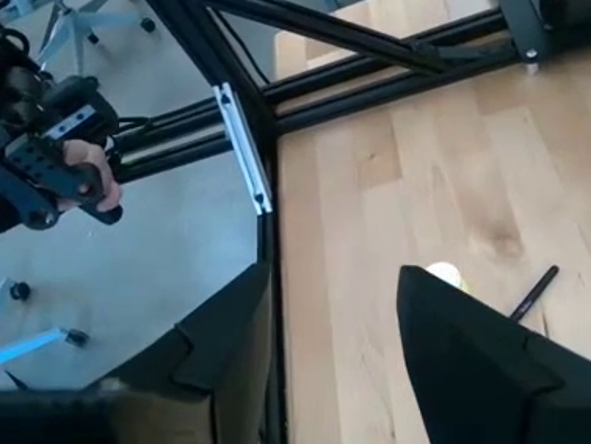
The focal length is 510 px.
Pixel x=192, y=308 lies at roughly 160.3 centimeters from the camera.
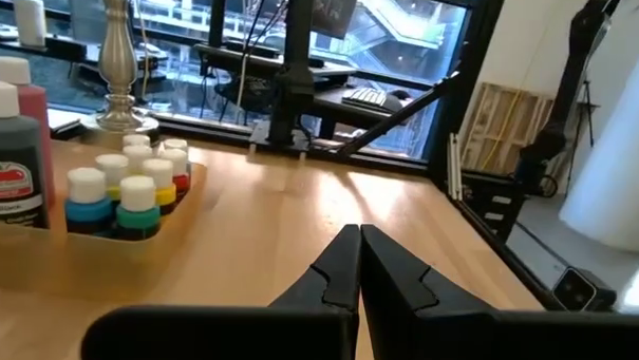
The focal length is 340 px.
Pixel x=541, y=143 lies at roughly 77.7 centimeters from the camera.
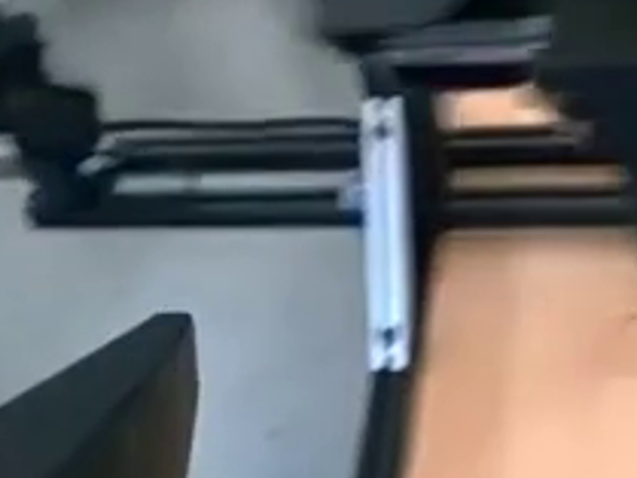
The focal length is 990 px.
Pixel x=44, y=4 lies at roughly 254.0 centimeters from the camera.
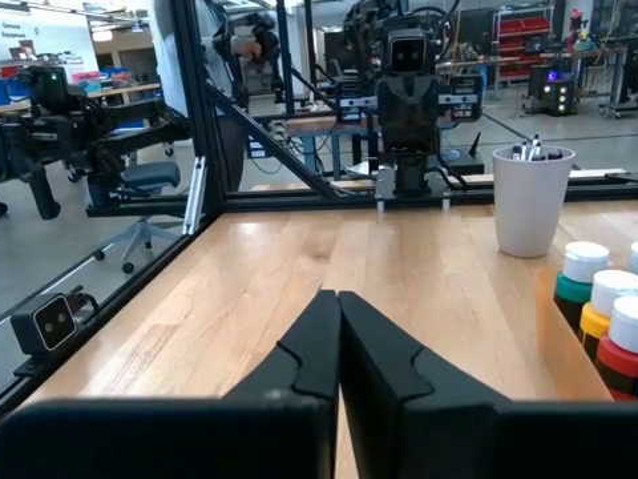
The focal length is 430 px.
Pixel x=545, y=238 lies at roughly 52.5 centimeters from the camera.
